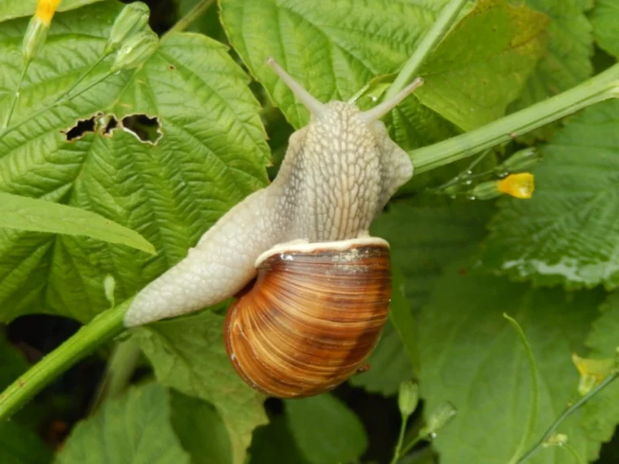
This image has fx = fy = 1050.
How far should the jaws open to grab the brown snail shell at x=310, y=315?
4.0 centimetres

I'm about to grab the snail at x=300, y=256. How wide is it?
3.8 centimetres

At what distance from the camera does the snail at x=300, y=256 appear?
21.6 centimetres

